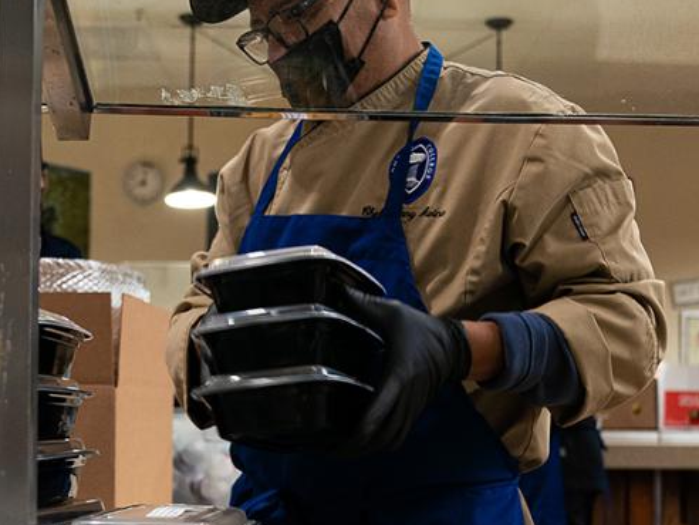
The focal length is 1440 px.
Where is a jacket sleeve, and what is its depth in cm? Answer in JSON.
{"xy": [586, 262], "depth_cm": 147.9}
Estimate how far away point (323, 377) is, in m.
1.143
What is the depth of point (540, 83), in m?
1.439
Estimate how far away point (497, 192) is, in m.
1.535
